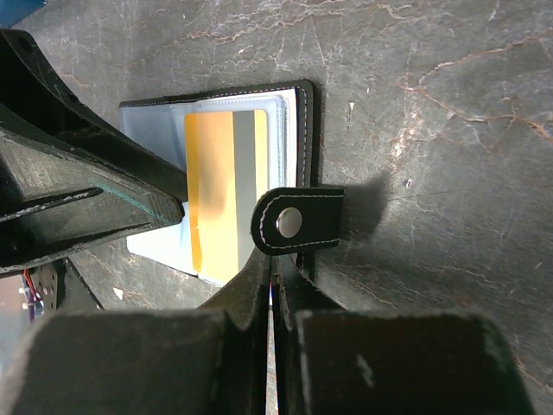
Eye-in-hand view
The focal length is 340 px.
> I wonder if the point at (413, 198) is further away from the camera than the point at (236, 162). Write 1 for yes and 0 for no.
0
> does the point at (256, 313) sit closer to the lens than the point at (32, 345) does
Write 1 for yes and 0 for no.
0
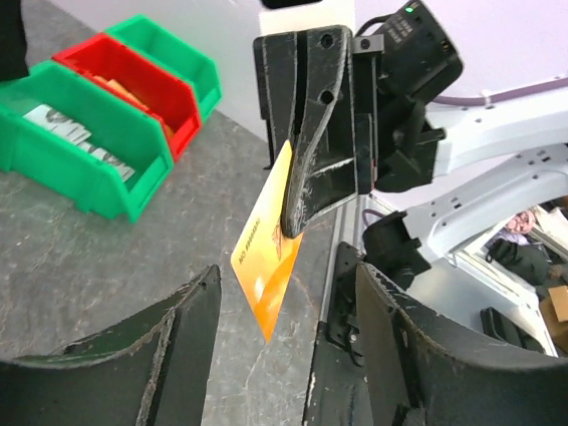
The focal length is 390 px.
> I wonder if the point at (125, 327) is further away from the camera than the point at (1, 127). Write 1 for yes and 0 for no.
0
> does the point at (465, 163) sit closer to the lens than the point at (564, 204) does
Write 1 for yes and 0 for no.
1
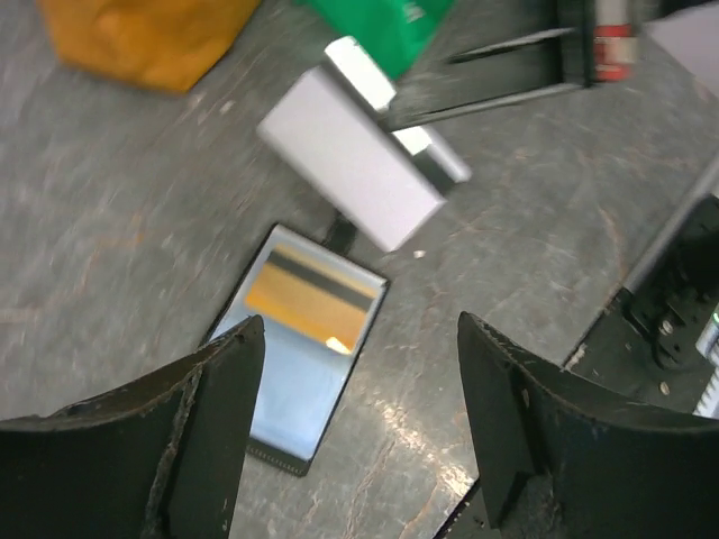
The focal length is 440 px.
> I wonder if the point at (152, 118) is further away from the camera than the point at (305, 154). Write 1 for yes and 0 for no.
1
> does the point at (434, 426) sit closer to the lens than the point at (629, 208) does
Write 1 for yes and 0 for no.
1
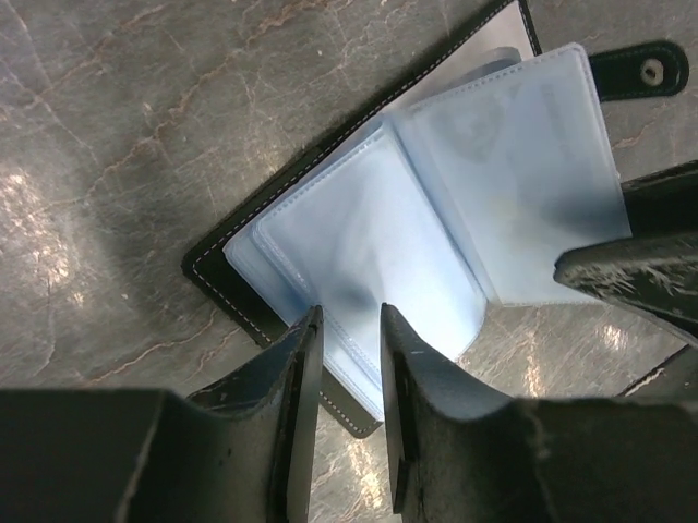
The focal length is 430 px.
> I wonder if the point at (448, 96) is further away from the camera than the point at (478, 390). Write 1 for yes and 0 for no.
1
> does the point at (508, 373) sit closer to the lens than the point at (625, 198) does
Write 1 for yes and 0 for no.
0
